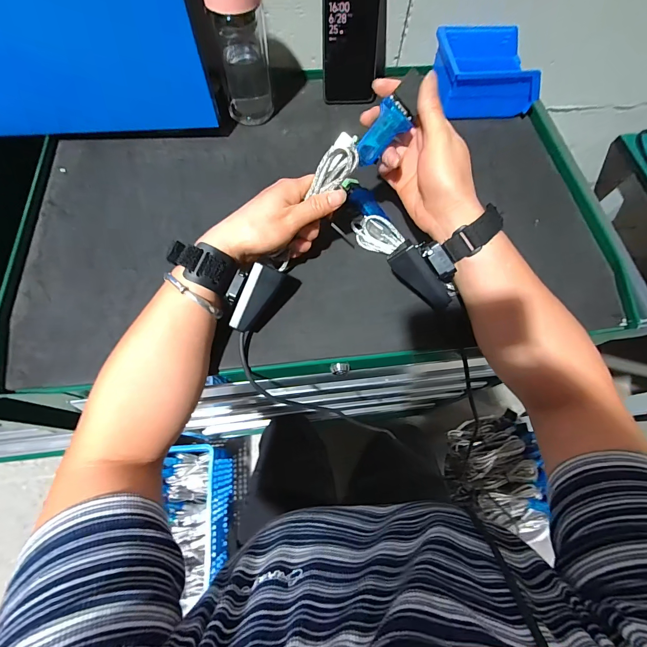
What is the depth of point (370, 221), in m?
0.382
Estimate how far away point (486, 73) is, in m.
0.446
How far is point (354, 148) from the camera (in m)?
0.301
